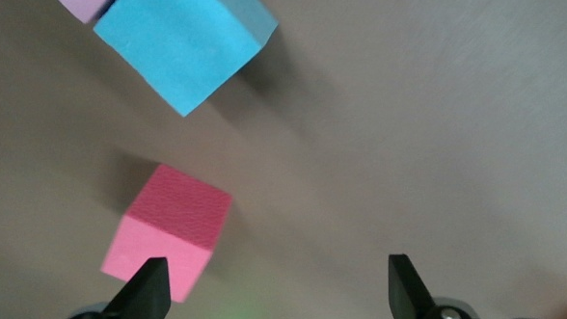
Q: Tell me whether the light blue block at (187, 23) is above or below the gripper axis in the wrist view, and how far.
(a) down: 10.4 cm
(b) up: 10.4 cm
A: (b)
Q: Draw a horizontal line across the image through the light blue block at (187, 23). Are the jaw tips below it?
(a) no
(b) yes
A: (b)
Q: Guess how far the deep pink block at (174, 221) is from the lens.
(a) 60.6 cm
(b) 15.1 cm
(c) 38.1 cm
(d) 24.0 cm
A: (d)
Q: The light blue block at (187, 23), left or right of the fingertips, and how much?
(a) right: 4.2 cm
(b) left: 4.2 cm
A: (b)
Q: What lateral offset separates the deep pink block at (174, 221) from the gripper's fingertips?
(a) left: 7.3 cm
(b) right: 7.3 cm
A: (a)
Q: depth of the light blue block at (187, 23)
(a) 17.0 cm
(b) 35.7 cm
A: (a)
